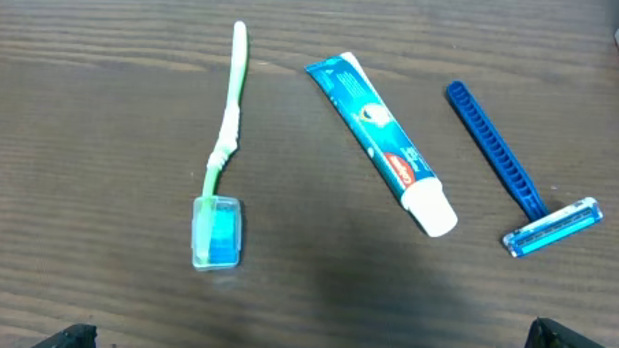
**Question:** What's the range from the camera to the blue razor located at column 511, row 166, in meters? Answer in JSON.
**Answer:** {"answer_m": 0.241}

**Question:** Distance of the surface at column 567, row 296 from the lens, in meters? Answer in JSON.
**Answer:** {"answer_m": 0.206}

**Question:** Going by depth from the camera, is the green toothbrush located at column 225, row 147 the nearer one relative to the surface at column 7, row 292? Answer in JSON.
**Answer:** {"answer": false}

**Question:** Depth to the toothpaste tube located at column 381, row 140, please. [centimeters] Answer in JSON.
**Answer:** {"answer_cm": 23.9}

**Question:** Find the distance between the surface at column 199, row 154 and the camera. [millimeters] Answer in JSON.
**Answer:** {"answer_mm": 258}

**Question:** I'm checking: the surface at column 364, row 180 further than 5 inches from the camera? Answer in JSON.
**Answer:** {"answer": true}

